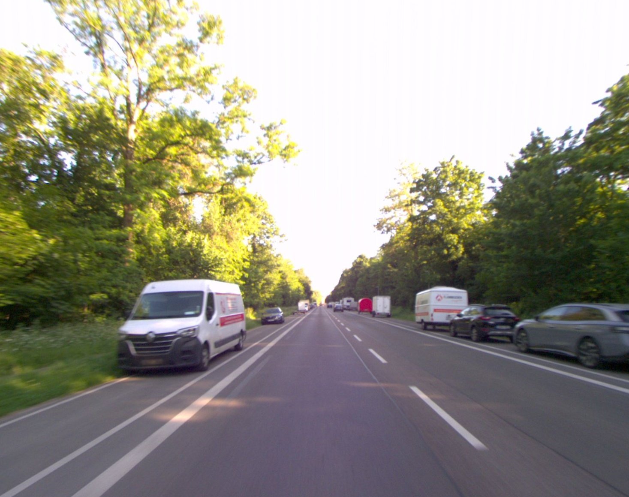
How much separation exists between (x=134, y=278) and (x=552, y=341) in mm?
20144

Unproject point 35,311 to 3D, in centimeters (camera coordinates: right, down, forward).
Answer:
(-1047, 239, 1459)

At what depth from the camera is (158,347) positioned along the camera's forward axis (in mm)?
8583

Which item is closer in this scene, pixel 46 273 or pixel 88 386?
pixel 88 386

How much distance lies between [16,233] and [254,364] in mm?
9644

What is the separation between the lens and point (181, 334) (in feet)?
28.9

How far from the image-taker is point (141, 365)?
8497mm

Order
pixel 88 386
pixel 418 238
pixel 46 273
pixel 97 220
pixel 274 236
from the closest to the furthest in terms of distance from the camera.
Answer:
pixel 88 386 < pixel 46 273 < pixel 97 220 < pixel 418 238 < pixel 274 236

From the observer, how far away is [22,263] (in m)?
14.1

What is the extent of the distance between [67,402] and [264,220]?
6291cm

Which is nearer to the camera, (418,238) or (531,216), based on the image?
(531,216)

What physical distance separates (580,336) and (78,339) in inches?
657

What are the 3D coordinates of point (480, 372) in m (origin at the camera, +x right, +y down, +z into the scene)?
(3.92, 2.91, 8.80)

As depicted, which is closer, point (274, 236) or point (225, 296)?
point (225, 296)

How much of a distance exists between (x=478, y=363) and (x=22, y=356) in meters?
13.1

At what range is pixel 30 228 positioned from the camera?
15.5 meters

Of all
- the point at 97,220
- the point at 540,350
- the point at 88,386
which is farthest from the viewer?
the point at 97,220

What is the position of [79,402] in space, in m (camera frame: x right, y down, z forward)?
(-4.45, 2.92, 7.11)

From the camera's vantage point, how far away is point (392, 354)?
11.9 metres

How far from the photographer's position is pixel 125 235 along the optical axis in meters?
19.4

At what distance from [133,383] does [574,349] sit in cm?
1063

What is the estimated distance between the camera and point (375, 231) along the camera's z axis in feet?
188

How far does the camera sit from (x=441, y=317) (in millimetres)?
20655
